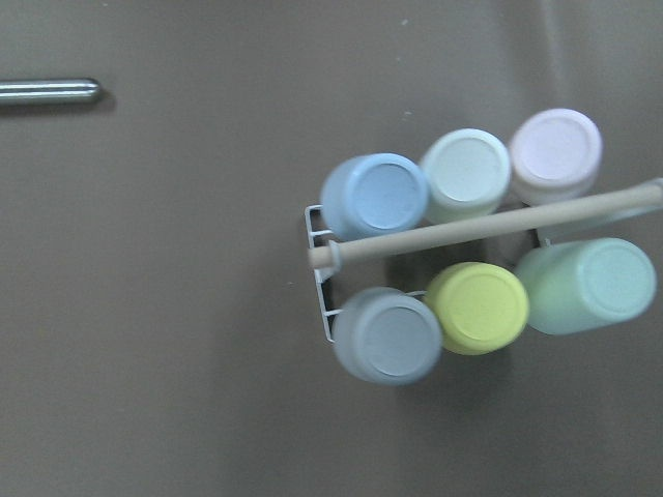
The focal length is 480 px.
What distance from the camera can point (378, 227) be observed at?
312 mm

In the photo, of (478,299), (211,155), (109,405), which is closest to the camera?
(478,299)

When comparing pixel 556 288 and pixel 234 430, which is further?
pixel 234 430

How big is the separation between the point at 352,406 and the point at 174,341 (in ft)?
0.583

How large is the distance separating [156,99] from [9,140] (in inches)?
5.70

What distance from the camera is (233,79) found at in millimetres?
490

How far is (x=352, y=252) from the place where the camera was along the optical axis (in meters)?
0.295

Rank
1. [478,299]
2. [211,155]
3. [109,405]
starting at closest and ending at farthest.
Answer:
1. [478,299]
2. [109,405]
3. [211,155]

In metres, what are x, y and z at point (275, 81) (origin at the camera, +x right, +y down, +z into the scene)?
(-0.058, -0.174, 0.493)

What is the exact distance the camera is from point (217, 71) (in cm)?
48.9

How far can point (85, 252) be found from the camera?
455 millimetres

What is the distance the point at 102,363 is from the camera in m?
0.441

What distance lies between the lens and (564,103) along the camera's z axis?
0.513 meters

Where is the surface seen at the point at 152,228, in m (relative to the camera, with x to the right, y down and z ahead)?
(-0.172, -0.022, 0.463)

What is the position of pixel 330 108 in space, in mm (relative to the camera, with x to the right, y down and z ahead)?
(-1, -147, 493)

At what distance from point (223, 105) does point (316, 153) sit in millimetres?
106

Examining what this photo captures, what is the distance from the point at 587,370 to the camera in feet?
1.556

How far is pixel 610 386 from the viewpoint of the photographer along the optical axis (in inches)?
18.65

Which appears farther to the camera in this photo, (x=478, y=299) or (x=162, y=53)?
(x=162, y=53)

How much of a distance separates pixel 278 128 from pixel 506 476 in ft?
1.321

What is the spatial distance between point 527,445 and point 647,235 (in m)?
0.250

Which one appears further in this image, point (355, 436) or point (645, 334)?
point (645, 334)

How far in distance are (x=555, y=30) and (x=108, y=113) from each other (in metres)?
0.478
